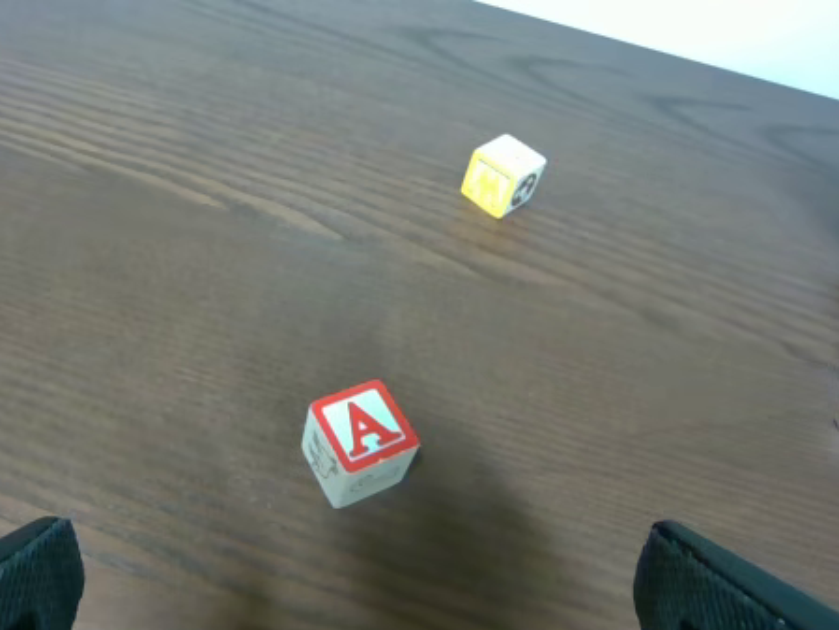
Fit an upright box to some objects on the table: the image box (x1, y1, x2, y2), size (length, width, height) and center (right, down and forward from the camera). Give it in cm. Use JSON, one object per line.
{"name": "red letter block", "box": [303, 379, 419, 508], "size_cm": [3.3, 3.2, 3.0], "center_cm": [-2.4, 4.9, 21.7]}

